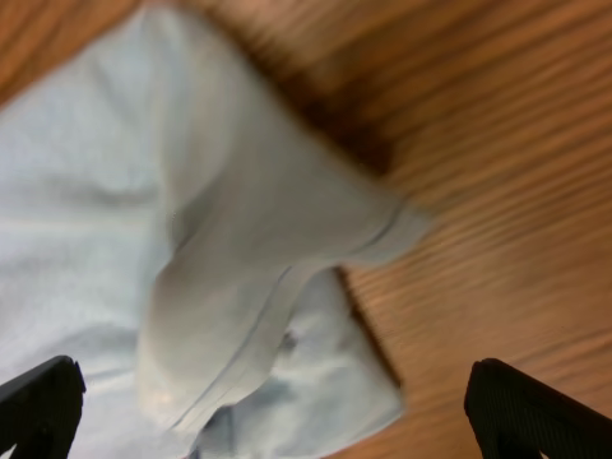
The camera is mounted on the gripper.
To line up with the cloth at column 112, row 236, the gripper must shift left.
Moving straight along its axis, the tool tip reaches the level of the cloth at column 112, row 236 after 3.8 inches.
